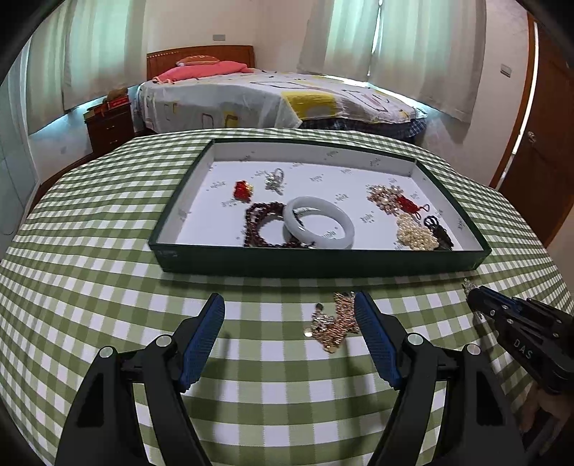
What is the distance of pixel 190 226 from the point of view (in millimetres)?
198

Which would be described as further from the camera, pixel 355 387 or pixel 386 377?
pixel 355 387

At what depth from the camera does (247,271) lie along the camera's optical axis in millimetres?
160

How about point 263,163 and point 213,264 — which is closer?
point 213,264

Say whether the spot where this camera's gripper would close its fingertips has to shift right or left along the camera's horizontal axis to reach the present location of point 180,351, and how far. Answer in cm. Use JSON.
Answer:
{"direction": "left", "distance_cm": 4.1}

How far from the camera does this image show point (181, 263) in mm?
149

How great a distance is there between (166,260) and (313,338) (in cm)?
12.0

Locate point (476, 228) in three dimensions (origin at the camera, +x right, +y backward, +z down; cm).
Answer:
(22.1, -19.1, -1.4)

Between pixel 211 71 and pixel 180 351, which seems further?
pixel 211 71

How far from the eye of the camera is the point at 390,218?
0.777 ft

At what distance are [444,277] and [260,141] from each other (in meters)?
0.287

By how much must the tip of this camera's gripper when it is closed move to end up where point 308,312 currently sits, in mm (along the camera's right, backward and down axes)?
(13, -20, 17)

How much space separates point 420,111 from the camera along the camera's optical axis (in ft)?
4.100

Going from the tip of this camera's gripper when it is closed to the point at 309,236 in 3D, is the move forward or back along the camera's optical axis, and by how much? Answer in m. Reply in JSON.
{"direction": "forward", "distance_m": 0.045}

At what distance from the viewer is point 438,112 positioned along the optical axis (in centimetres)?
117.9

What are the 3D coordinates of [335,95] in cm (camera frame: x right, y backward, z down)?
(14.8, -60.3, -47.7)

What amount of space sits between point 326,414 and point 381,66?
199.0 cm

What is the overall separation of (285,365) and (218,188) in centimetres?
20.3

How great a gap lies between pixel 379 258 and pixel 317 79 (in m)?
1.662

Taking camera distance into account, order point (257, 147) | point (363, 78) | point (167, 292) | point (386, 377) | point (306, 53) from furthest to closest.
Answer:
1. point (306, 53)
2. point (363, 78)
3. point (257, 147)
4. point (167, 292)
5. point (386, 377)

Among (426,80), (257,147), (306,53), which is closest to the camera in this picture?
(257,147)

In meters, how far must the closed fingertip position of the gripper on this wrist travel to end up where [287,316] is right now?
0.025

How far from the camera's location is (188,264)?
151 mm

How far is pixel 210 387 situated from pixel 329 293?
10.9 cm

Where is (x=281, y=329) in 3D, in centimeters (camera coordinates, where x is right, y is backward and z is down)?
(-0.6, -13.9, 6.0)

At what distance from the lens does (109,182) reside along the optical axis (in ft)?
0.835

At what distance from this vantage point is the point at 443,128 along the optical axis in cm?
122.1
